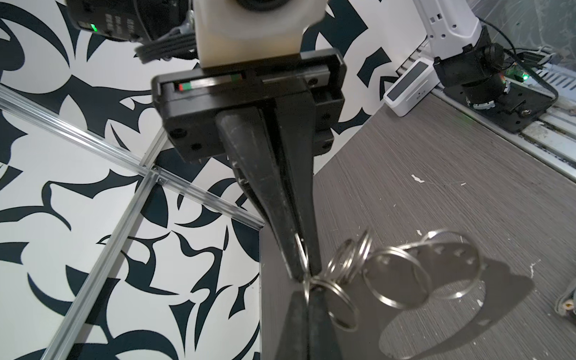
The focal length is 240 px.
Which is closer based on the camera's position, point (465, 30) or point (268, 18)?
point (268, 18)

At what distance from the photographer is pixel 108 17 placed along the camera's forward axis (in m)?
0.141

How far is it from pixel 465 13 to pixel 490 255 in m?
0.340

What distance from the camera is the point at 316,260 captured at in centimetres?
11.1

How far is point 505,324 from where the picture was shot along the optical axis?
295 mm

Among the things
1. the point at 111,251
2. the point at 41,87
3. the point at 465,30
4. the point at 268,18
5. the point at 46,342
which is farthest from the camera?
the point at 41,87

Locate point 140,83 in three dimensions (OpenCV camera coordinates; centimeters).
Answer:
(-39.0, -24.1, 65.8)

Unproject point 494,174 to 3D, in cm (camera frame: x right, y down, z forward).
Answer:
(35.2, -0.9, 37.5)

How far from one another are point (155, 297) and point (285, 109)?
64.9cm

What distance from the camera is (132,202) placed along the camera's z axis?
27.16 inches

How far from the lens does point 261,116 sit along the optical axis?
4.46 inches

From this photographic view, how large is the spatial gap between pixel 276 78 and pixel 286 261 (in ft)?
0.274

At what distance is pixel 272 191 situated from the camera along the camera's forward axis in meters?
0.109

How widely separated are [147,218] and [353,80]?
0.710 meters

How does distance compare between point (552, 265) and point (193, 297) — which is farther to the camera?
point (193, 297)

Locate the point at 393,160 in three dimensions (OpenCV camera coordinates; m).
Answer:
(0.262, -0.045, 0.561)

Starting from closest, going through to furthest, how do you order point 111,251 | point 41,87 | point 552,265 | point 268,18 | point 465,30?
point 268,18, point 552,265, point 465,30, point 111,251, point 41,87

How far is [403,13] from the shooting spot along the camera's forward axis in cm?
61.3

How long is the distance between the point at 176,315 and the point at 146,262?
145 millimetres

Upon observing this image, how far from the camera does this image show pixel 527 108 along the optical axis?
1.192 feet

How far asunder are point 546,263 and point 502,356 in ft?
0.413

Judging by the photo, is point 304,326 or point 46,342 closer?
point 304,326

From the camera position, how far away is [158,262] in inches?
25.86
